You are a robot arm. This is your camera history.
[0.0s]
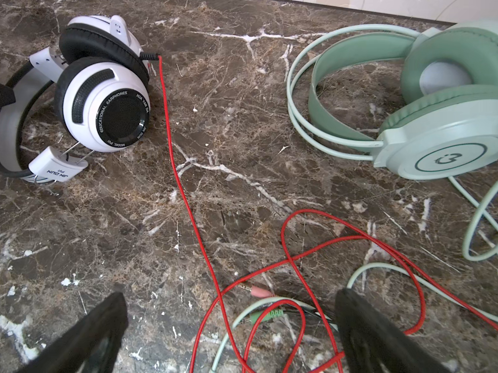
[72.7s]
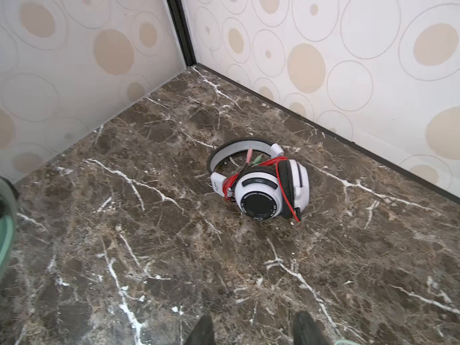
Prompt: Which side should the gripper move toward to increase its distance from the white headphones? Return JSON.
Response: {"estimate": "left"}

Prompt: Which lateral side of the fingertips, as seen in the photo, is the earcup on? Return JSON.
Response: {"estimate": "right"}

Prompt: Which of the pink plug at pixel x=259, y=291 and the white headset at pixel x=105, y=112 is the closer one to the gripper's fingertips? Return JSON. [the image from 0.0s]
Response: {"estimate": "pink plug"}

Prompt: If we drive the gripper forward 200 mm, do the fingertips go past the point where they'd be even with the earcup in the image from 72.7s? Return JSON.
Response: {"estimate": false}

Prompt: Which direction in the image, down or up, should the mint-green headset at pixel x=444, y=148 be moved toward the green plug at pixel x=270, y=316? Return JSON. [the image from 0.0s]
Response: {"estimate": "down"}

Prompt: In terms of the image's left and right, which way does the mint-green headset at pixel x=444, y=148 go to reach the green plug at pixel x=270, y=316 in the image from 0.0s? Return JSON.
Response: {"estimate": "left"}

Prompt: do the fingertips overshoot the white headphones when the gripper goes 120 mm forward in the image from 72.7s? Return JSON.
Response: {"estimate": false}

